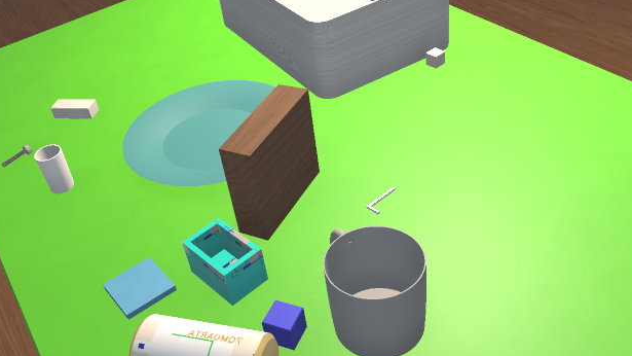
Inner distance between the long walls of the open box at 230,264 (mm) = 37mm
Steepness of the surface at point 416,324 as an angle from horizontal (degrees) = 88°
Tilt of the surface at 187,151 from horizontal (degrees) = 0°
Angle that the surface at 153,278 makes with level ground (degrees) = 0°
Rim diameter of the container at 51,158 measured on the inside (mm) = 32mm
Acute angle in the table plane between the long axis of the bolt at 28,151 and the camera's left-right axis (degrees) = 53°
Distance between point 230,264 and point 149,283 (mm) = 90mm
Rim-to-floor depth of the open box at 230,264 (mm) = 39mm
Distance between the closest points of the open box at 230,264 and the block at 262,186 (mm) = 27mm
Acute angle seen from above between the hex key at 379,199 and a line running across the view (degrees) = 43°
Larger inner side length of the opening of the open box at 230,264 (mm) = 61mm
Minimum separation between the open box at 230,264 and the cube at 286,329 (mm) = 50mm
